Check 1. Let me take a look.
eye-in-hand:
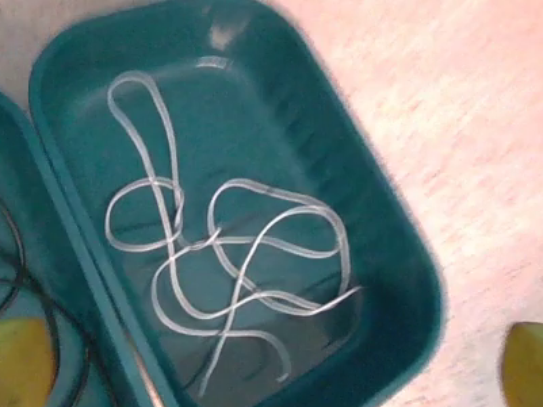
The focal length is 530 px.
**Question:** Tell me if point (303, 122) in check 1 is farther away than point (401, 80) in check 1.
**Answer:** No

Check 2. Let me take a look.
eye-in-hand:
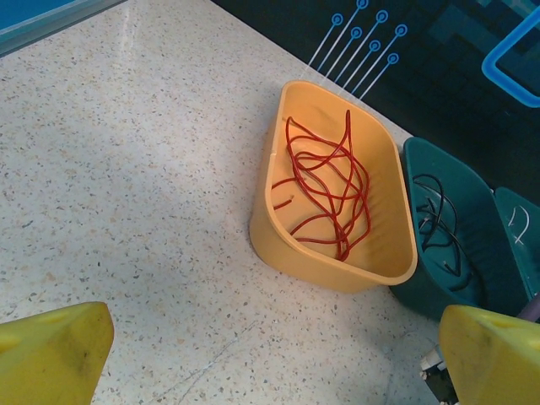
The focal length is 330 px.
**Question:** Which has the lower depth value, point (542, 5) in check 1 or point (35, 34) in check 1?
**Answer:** Point (35, 34) in check 1

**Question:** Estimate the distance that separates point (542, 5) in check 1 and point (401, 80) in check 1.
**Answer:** 218 mm

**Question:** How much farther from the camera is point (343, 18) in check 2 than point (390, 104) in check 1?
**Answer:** 104 mm

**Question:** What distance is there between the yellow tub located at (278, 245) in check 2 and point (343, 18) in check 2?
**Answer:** 420 mm

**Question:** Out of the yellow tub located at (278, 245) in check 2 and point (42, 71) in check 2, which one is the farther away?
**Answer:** Point (42, 71) in check 2

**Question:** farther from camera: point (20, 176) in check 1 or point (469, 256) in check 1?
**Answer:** Point (469, 256) in check 1

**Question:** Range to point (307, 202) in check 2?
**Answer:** 374 mm

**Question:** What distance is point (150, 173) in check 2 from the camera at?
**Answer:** 310 mm

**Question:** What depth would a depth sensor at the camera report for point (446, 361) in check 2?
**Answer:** 90 mm

